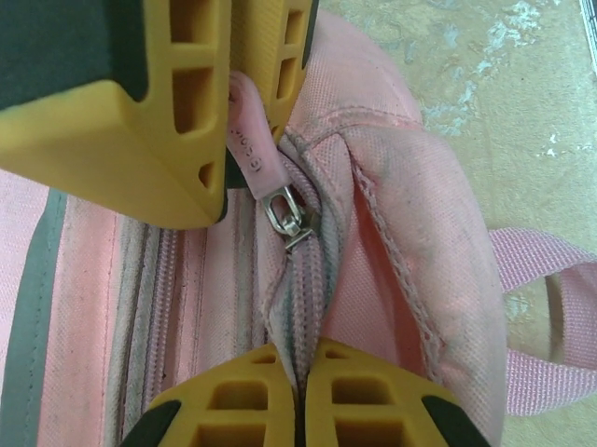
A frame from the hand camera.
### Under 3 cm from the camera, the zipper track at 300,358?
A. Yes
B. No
B.

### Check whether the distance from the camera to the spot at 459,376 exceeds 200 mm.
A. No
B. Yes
A.

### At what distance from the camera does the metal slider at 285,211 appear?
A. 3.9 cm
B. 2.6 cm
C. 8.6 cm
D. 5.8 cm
C.

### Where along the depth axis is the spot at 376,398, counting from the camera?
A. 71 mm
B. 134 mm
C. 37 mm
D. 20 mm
A.

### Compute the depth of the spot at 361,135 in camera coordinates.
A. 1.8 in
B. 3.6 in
B.

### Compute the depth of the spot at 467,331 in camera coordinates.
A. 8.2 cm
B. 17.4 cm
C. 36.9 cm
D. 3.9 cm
A.

